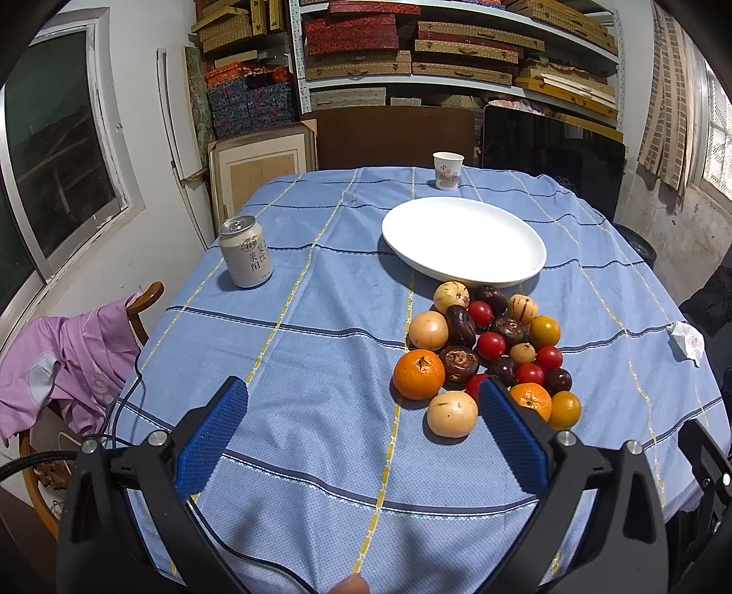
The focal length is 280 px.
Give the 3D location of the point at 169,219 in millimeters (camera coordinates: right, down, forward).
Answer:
(-998, -427, 1168)

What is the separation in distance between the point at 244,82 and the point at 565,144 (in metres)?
1.798

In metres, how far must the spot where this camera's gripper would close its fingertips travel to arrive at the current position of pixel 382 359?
0.150

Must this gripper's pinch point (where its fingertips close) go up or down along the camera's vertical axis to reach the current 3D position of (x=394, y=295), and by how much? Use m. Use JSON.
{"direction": "up", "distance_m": 0.042}

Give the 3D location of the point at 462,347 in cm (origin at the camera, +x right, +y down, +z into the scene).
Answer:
(9.8, 4.5, 26.2)

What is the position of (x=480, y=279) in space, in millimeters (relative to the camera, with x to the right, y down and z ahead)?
(136, -25, 302)

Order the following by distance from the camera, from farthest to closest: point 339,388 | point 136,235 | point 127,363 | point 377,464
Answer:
point 136,235 → point 127,363 → point 339,388 → point 377,464

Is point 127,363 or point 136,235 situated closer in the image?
point 127,363

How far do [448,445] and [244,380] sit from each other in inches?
8.17

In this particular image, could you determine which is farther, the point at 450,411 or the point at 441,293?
the point at 441,293

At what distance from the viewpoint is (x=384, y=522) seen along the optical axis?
162 millimetres

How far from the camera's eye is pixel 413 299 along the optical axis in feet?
1.124

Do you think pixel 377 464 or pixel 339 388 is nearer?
pixel 377 464

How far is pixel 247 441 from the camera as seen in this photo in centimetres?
21.6

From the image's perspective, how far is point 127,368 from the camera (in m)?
0.516

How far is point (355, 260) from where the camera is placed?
1.347 feet

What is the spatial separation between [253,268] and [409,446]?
0.292m

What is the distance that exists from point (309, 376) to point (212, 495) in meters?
0.153

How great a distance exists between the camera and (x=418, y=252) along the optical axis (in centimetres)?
40.1

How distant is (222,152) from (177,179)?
11.80 inches

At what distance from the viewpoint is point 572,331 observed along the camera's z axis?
280 millimetres

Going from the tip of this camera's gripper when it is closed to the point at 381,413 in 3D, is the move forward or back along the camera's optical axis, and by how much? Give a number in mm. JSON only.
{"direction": "forward", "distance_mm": 101}

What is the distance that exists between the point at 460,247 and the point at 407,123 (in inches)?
44.81

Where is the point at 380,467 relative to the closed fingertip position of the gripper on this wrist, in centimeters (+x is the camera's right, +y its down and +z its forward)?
(1.5, 9.8, 6.6)

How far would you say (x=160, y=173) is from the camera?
1.033 metres

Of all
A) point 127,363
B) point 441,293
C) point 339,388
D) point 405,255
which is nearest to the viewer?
point 339,388

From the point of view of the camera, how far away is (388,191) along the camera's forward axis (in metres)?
0.604
